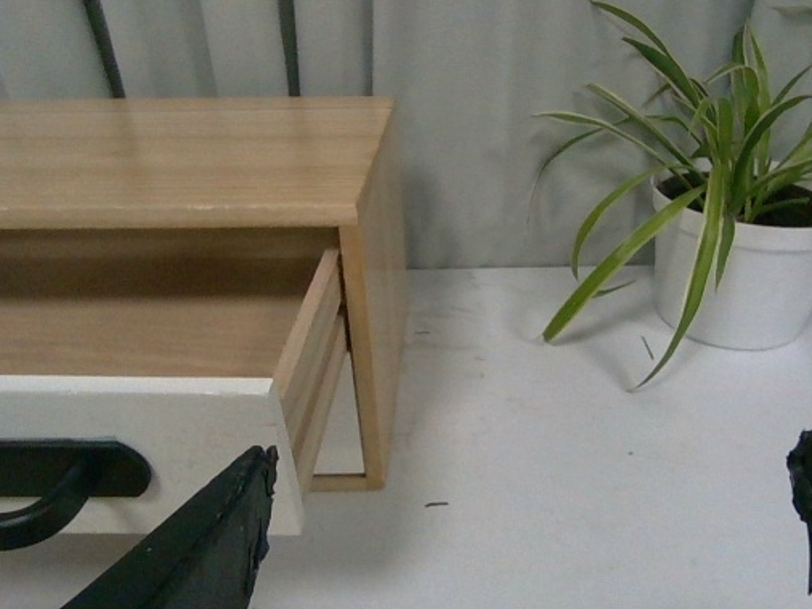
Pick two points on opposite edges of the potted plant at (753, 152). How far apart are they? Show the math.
Actual size ≈ 27.1 cm
Edges: (747, 347), (758, 41)
Apparent size = √((758 − 747)² + (347 − 41)²) = 306 px
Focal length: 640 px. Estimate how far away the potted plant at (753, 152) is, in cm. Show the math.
Distance = focal length × actual size / apparent size = 640 × 27.1 / 306 = 56.7 cm
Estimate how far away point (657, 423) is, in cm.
49.3
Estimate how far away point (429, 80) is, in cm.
58.9
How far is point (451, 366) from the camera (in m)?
0.561
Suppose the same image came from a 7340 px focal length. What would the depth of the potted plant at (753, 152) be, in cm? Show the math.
Distance = focal length × actual size / apparent size = 7340 × 27.1 / 306 = 650.0 cm
